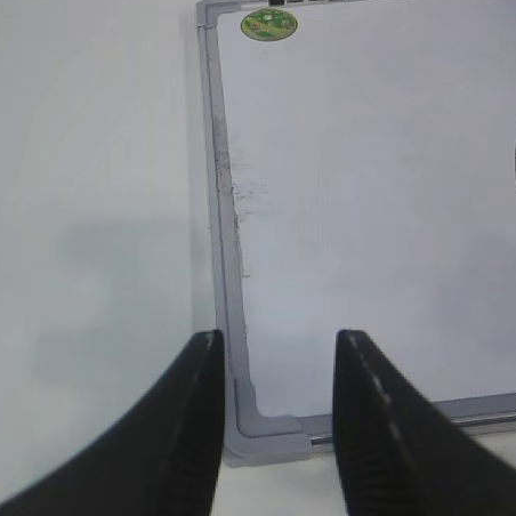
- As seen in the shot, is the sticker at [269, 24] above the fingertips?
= yes
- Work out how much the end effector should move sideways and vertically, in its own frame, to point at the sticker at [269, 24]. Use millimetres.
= 5 left, 61 up
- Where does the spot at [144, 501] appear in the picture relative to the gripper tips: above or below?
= below
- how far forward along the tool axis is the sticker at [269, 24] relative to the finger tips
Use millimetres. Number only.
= 444
